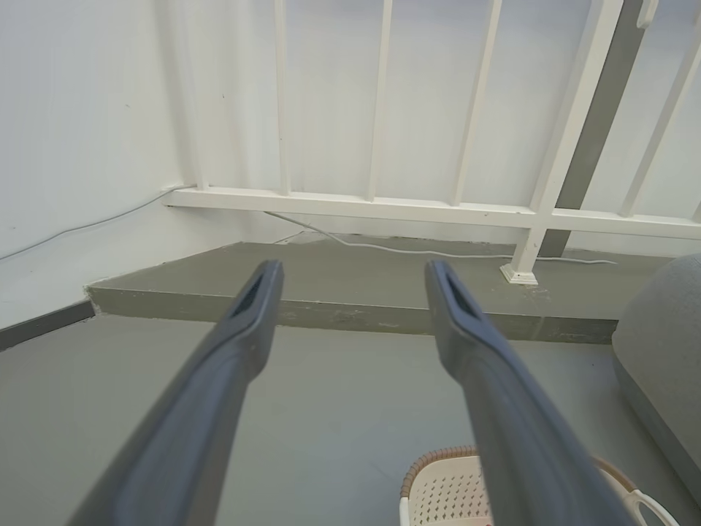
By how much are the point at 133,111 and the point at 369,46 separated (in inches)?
22.14

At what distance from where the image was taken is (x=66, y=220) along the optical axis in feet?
2.214

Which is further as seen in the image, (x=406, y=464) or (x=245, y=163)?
(x=245, y=163)

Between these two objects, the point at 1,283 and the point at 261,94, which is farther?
the point at 261,94

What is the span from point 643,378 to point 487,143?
26.04 inches

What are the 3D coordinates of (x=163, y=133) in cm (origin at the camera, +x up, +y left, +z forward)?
(27.5, 39.5, 72.2)

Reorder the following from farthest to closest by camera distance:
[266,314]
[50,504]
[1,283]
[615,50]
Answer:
[615,50]
[1,283]
[50,504]
[266,314]

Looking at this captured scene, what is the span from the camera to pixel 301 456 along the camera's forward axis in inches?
22.51

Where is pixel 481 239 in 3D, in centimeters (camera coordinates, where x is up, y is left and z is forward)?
(7.4, -39.5, 108.4)

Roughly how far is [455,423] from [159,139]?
2.645 feet

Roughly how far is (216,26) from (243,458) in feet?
2.698

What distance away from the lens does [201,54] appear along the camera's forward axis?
27.85 inches

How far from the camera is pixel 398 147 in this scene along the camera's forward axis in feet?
3.239

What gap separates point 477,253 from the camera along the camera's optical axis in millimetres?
1005

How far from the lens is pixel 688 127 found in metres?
0.928

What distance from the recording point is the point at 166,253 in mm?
857

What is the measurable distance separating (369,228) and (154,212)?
0.584 metres

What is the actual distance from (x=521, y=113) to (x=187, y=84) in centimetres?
82.3

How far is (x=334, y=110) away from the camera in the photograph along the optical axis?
935 mm

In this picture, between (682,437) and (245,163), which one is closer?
(682,437)

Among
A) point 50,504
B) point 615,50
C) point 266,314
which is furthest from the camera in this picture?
point 615,50

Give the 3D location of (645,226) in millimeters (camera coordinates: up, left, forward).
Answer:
(83, -679, 812)

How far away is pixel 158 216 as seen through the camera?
2.615 feet
